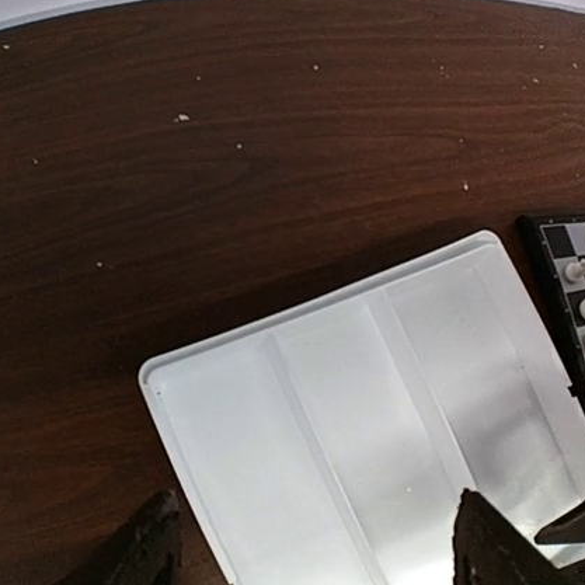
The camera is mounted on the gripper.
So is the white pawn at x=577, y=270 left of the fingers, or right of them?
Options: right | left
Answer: right
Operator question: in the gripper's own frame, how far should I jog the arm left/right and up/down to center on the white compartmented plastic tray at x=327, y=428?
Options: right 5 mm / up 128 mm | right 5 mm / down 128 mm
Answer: right 5 mm / down 128 mm
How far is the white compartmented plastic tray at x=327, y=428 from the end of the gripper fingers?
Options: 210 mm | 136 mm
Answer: 210 mm
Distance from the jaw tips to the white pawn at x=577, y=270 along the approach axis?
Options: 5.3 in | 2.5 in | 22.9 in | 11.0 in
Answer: 11.0 in
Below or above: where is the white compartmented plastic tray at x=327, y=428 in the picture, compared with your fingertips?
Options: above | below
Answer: above
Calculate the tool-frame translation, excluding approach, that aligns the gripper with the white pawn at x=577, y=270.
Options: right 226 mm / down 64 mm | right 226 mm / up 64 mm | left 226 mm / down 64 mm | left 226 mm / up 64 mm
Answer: right 226 mm / down 64 mm
